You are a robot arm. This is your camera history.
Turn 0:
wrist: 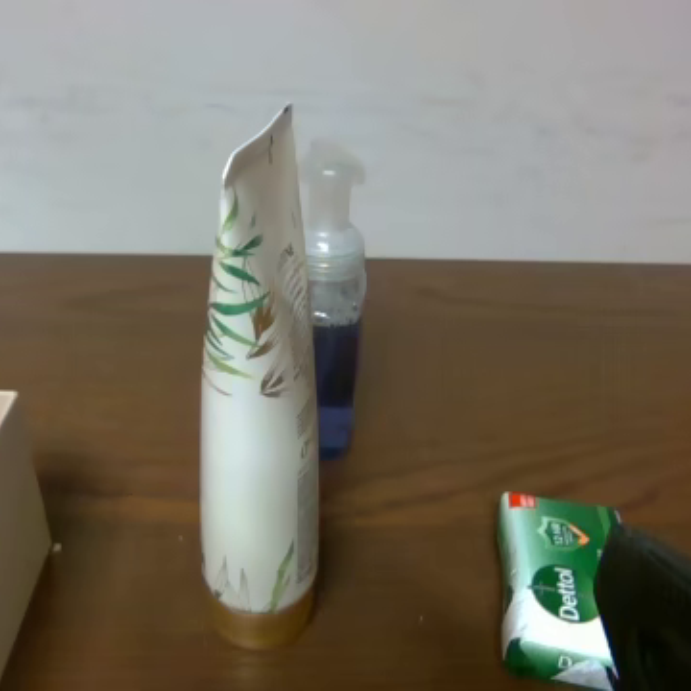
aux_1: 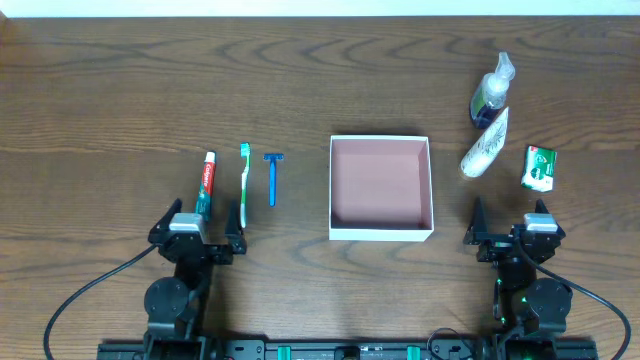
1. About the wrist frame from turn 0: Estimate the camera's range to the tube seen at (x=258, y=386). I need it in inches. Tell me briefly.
The camera is 7.9 inches from the tube seen at (x=258, y=386).
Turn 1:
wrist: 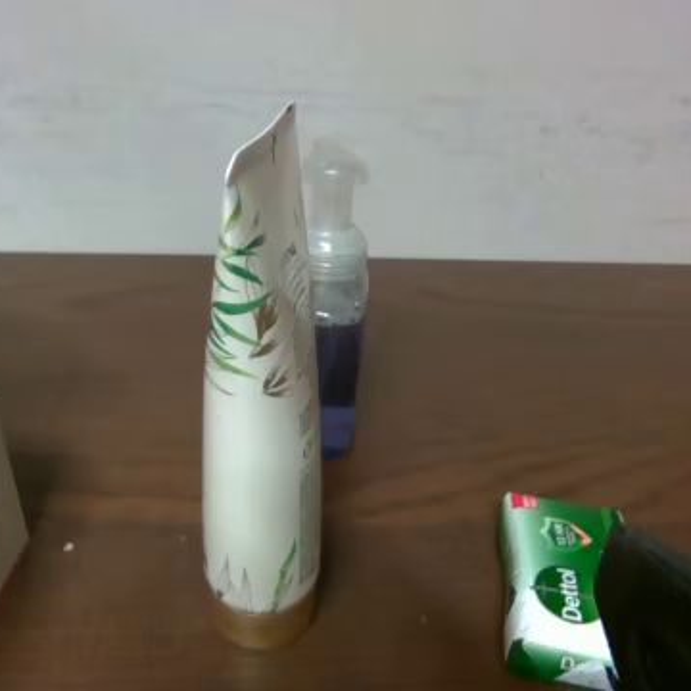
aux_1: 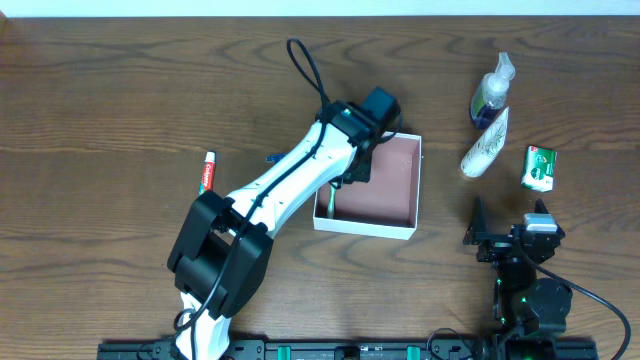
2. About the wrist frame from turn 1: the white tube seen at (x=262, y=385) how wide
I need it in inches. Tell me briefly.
About 1.5 inches across.
